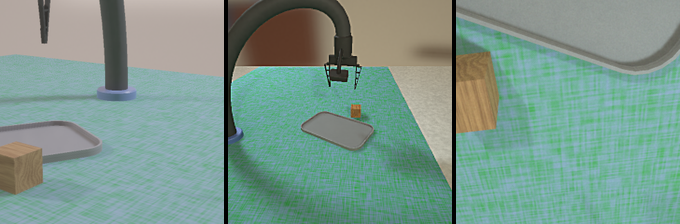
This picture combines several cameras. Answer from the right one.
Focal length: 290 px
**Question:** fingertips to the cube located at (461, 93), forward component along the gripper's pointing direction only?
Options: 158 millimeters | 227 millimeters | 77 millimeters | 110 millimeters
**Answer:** 110 millimeters

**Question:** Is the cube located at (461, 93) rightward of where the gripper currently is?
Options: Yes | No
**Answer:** No

